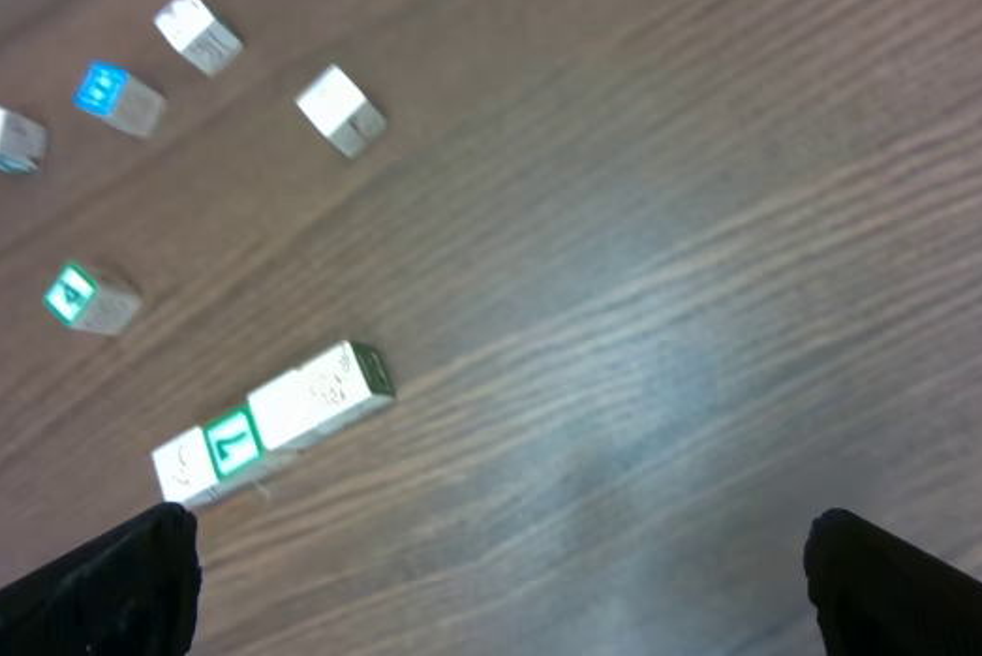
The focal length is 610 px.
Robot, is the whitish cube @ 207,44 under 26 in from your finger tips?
Yes
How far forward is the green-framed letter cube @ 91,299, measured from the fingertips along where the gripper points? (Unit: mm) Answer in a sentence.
Depth-wise, along the approach, the green-framed letter cube @ 91,299 lies in front of the fingers by 233 mm.
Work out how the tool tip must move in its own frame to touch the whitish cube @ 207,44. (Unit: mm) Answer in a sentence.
Using the gripper's own axes, the move from the fingertips to the whitish cube @ 207,44 is 188 mm left, 68 mm up and 324 mm forward.
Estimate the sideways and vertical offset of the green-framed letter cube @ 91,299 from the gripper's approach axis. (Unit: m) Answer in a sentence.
In the tool frame, pointing the fingers straight at the green-framed letter cube @ 91,299 calls for a shift of 0.237 m left and 0.060 m down.
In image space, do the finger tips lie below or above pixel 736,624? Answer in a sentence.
The finger tips appear above pixel 736,624 in the camera image.
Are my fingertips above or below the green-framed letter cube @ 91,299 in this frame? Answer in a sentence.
The fingertips appear below the green-framed letter cube @ 91,299 in the frame.
